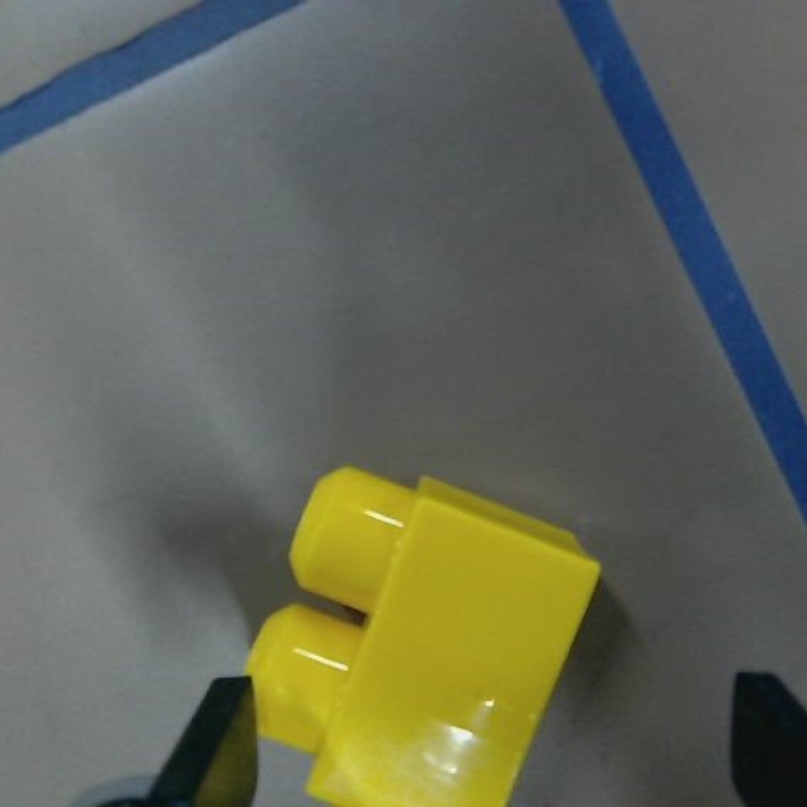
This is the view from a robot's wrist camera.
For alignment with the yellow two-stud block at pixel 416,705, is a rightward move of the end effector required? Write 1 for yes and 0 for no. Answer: 0
